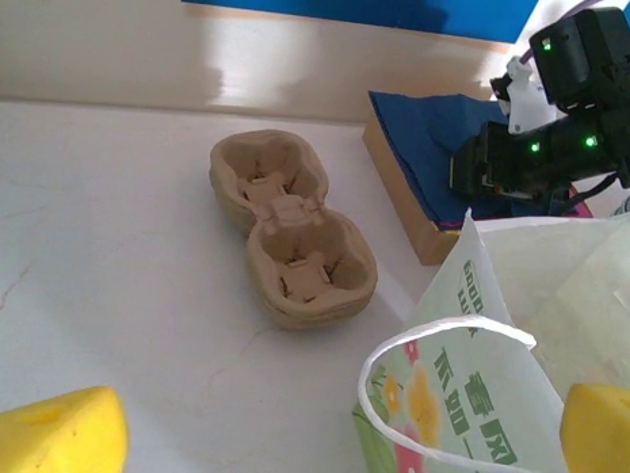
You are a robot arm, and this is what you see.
Between point (399, 422) and the brown box @ (404, 206), which is at greater depth? Use a full sentence.
Answer: When point (399, 422) and the brown box @ (404, 206) are compared by camera distance, the farther is the brown box @ (404, 206).
Between point (484, 274) and point (604, 243), which is at greater depth? Use a full sentence.
Answer: When point (484, 274) and point (604, 243) are compared by camera distance, the farther is point (604, 243).
Between point (560, 359) and point (222, 118), which is at greater depth? Use a full sentence.
Answer: When point (560, 359) and point (222, 118) are compared by camera distance, the farther is point (222, 118).
Between point (573, 6) and point (476, 302), which is at greater depth? Use a full sentence.
Answer: When point (573, 6) and point (476, 302) are compared by camera distance, the farther is point (573, 6).
How far would I have to move to get from the brown box @ (404, 206) to point (484, 274) in a straight line? Use a full sentence.
Answer: A string stretched from the brown box @ (404, 206) to point (484, 274) would measure 35.2 cm.
How far does point (222, 118) sit from point (604, 243)? Use a full sentence.
Answer: In the real scene, point (604, 243) and point (222, 118) are separated by 47.3 cm, point to point.
